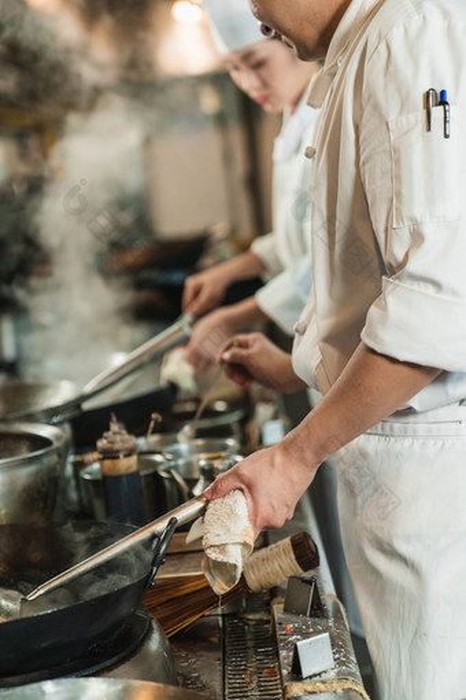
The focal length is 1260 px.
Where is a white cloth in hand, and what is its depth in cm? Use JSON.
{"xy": [224, 541], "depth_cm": 159.3}
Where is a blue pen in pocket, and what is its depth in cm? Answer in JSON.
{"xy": [444, 113], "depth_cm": 159.6}
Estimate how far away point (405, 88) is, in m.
1.624
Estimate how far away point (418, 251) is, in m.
1.595
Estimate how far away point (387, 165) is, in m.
1.642
